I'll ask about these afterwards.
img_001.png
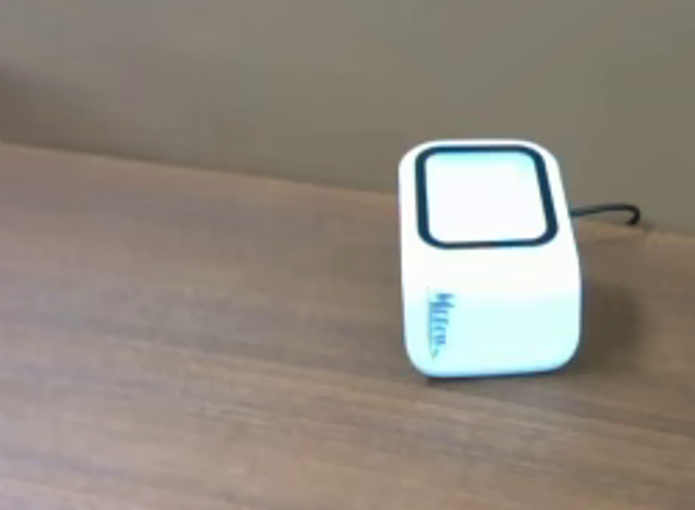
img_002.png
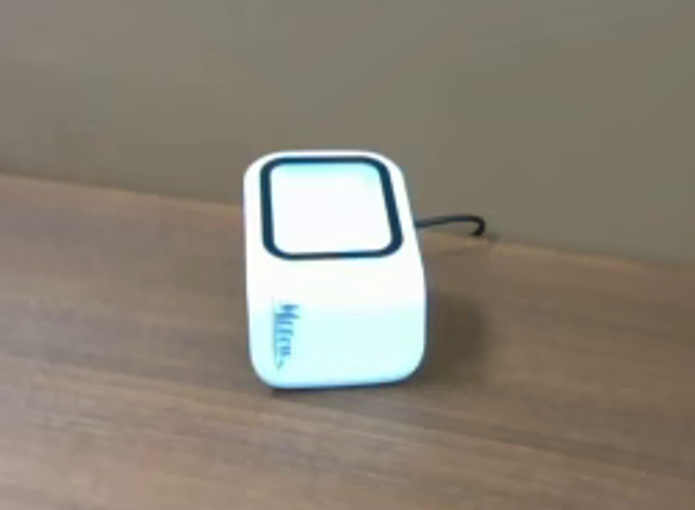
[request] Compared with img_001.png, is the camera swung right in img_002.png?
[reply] Yes
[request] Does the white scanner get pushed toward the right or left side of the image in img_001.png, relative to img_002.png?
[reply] Right
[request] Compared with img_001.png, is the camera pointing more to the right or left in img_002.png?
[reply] Right
